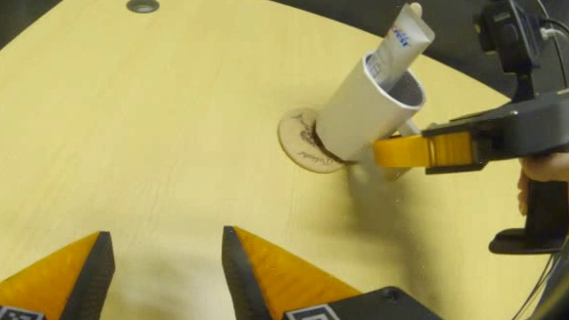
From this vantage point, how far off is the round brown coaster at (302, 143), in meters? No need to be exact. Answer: about 0.39 m
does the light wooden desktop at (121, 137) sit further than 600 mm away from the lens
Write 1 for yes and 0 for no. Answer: 0
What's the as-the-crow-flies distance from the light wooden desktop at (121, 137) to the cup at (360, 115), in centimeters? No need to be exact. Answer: about 26 cm
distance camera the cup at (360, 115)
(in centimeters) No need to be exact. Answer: about 33 cm
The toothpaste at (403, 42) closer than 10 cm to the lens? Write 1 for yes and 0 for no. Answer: 0
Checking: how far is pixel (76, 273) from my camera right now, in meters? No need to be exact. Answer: about 0.10 m
